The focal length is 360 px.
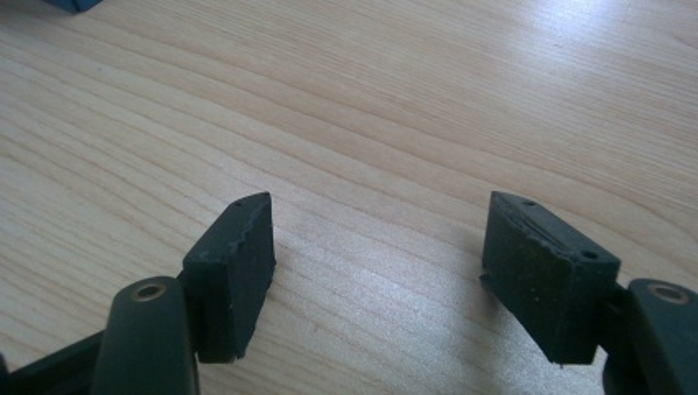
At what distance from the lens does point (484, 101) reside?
0.141m

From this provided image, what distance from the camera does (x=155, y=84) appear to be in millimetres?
147

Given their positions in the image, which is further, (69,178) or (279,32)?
(279,32)

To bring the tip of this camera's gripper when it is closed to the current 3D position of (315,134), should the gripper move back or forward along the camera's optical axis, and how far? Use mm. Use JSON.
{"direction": "forward", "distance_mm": 22}

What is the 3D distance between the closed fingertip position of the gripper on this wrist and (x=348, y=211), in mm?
11

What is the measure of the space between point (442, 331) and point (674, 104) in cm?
13.2

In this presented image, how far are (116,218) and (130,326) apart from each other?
0.078 meters

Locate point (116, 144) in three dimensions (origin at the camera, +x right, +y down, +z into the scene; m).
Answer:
(-0.087, -0.020, 0.132)

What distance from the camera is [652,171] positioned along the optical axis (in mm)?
124

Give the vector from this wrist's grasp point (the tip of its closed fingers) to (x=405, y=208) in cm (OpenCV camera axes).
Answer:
(1.0, -0.3, 0.6)

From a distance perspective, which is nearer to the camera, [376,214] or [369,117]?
[376,214]

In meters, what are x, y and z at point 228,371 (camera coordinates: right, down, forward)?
(-0.032, 0.047, 0.095)

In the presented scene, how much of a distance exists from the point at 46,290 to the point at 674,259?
0.624 ft

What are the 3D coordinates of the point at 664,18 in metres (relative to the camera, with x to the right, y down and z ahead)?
(0.147, -0.083, 0.165)

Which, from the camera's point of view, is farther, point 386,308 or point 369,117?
point 369,117

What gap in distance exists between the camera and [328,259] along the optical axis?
11.0 cm

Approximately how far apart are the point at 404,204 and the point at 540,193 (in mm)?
47

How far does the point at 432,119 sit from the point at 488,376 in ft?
0.290

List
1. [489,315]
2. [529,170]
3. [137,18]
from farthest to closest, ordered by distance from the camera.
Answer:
1. [137,18]
2. [529,170]
3. [489,315]

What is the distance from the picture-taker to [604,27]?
0.163 meters

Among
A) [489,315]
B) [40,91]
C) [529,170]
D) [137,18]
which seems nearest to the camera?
[489,315]

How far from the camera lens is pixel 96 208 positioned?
120 millimetres

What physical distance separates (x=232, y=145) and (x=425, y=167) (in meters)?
0.070

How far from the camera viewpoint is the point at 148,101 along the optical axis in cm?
14.3

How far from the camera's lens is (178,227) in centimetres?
11.6

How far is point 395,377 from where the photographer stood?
94mm

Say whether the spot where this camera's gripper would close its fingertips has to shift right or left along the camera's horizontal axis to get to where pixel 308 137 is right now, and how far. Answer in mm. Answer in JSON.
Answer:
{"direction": "left", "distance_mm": 24}
